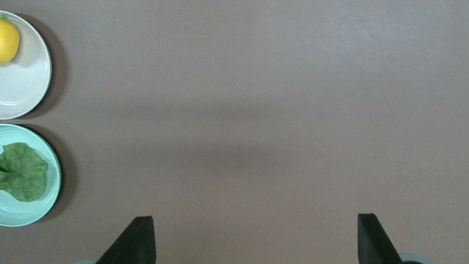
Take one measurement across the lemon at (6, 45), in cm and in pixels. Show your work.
Physical span ≈ 7.5 cm
Endpoints: (6, 20), (6, 62)
Apparent span = 62 - 20 = 42 px
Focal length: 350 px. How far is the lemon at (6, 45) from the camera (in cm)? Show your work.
Distance = focal length × physical span / apparent span = 350 × 7.5 / 42 = 62.5 cm
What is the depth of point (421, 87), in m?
0.601
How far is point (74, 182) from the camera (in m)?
0.655
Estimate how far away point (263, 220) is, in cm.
64.0
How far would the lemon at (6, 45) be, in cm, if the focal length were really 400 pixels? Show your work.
Distance = focal length × physical span / apparent span = 400 × 7.5 / 42 = 71.4 cm
